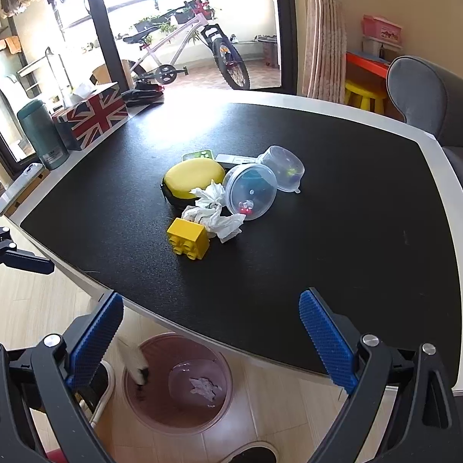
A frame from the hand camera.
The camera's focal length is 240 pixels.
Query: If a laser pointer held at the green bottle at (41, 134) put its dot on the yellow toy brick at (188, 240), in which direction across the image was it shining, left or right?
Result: Right
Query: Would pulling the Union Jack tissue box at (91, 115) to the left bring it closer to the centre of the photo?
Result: No
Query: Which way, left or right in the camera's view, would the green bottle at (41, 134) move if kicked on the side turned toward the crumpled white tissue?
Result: Left
